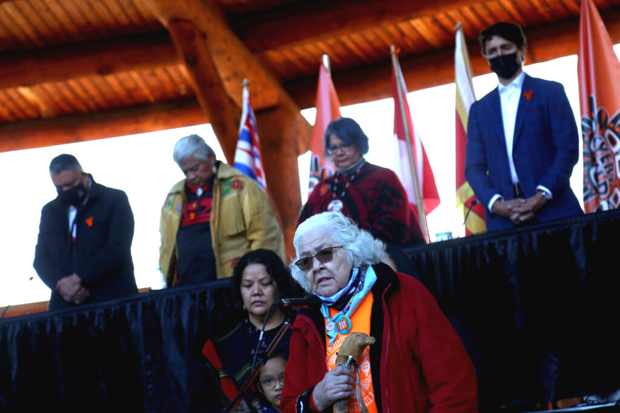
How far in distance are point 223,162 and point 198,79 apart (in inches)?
188

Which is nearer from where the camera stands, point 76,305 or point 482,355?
point 482,355

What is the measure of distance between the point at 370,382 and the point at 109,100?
1144 cm

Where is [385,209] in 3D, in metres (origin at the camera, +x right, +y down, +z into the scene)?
(0.34, 0.01, 7.11)

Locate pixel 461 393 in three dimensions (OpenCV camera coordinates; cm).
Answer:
(38, 47, 401)

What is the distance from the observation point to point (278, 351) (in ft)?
19.1

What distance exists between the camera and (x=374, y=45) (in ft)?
46.2

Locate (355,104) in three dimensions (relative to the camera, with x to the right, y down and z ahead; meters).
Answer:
(0.41, -0.92, 14.50)

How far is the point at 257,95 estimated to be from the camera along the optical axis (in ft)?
45.8

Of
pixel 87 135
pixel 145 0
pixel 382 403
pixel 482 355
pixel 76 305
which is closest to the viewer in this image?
pixel 382 403

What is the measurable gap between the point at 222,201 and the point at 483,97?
4.42ft

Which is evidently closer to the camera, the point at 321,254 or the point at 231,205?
the point at 321,254

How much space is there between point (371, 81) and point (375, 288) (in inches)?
394

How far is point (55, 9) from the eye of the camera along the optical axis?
43.3ft

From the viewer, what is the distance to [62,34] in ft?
45.1

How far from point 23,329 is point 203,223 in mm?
1031

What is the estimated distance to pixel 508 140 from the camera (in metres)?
7.19

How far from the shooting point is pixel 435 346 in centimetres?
413

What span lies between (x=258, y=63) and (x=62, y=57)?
1.72m

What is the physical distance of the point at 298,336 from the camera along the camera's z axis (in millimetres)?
4566

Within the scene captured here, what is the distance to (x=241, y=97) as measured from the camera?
43.9 ft

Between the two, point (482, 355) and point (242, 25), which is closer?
point (482, 355)

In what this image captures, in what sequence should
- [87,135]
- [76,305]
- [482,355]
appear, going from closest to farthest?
[482,355], [76,305], [87,135]
